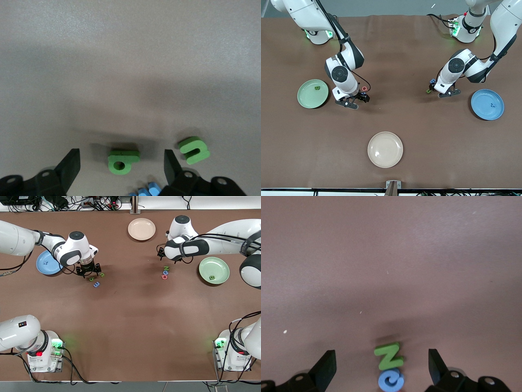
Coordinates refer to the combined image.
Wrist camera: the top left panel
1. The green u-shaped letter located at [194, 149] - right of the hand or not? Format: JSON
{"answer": true}
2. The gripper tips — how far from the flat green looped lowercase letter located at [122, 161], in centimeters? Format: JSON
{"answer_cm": 0.5}
